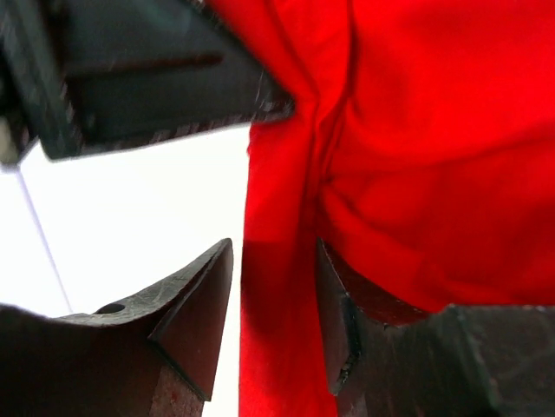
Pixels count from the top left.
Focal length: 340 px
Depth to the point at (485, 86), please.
9.9 centimeters
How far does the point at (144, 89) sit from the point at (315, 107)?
5.8 centimeters
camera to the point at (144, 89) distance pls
10.4 centimeters
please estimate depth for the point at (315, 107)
12.4 centimeters
